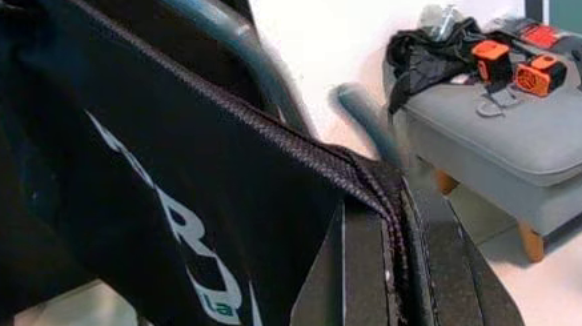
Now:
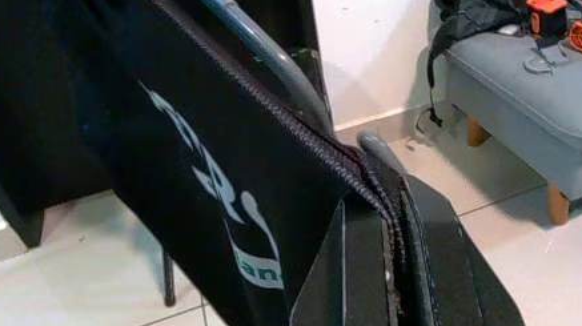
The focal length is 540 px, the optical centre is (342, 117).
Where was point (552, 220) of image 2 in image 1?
[528, 258]
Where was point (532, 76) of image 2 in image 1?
[486, 121]
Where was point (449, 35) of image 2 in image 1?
[404, 91]
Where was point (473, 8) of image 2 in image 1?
[423, 63]
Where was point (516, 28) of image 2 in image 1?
[466, 77]
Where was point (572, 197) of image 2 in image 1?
[543, 233]
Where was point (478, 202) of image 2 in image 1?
hidden
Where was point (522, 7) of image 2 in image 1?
[469, 56]
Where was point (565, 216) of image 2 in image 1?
[540, 252]
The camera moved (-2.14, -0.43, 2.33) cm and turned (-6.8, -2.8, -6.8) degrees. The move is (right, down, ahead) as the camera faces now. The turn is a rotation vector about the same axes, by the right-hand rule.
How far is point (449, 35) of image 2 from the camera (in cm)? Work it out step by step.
Match in image 1: (404, 91)
Lens distortion: small
Corrected for the turn = (404, 91) rotated by (6.8, 2.8, 6.8) degrees = (438, 35)
Disparity in x = 438 - 449 = -11 px
Pixels from centre = 438 - 342 = 96 px
Depth = (focal length * move right - pixels from centre * move ahead) / disparity = (540 * (-2.14) - 96 * 2.33) / (-11) = (-1155.6 - 223.68) / (-11) = -1379.28 / (-11) = 125.4 cm
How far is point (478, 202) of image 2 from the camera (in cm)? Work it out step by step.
Match in image 1: hidden, so can't triangulate
Depth: about 127.0 cm
